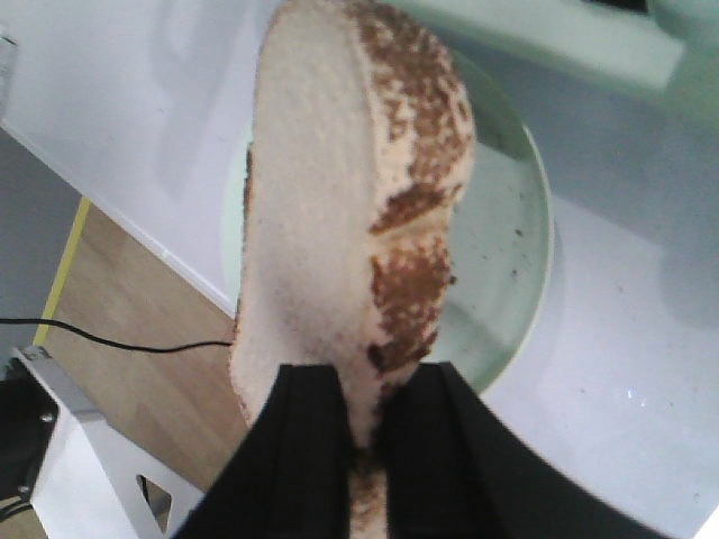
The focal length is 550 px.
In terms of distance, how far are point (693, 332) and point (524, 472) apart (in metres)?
0.177

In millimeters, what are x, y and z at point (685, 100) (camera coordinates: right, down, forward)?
(101, -48, 170)

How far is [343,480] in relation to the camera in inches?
3.47

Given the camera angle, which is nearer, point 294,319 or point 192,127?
point 294,319

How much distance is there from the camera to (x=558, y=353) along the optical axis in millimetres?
243

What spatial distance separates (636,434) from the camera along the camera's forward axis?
22.7 cm

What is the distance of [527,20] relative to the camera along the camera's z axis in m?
0.196

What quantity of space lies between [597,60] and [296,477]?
16.7cm

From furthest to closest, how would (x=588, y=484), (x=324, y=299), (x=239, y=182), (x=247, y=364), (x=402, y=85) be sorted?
(x=239, y=182) > (x=588, y=484) > (x=247, y=364) > (x=324, y=299) > (x=402, y=85)

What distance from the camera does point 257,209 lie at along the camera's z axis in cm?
14.5

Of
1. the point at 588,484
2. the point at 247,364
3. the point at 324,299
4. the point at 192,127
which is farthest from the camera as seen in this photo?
the point at 192,127

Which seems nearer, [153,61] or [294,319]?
[294,319]

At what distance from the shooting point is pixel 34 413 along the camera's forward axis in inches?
16.89

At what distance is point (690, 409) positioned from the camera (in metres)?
0.217

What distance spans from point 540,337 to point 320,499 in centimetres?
19.4

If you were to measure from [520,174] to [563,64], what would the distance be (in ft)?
0.217

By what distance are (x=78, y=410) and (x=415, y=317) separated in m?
0.430

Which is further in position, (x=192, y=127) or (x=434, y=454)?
(x=192, y=127)

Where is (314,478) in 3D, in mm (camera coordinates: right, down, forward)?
(-6, 31, 78)

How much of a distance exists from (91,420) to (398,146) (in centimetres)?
44.2

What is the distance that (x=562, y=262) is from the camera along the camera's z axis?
0.244 metres

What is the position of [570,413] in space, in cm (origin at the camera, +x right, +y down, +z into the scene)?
(9.2, 6.8, 24.1)

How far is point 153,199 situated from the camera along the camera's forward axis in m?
0.404
